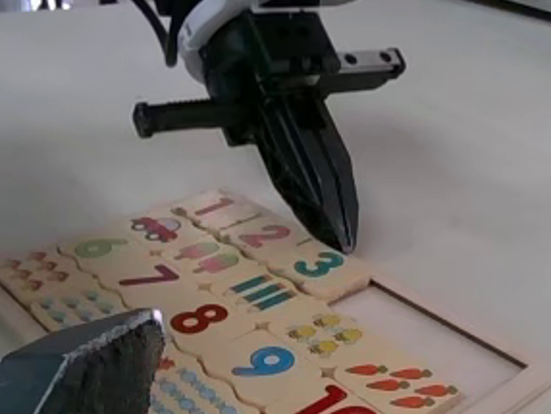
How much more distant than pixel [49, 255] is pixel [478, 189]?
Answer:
around 0.057 metres
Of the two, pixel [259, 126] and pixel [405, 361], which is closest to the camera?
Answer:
pixel [405, 361]
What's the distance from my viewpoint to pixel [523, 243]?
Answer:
around 0.324 metres
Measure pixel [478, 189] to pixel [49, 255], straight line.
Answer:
around 0.206 metres
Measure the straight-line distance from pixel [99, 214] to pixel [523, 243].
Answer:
around 0.196 metres
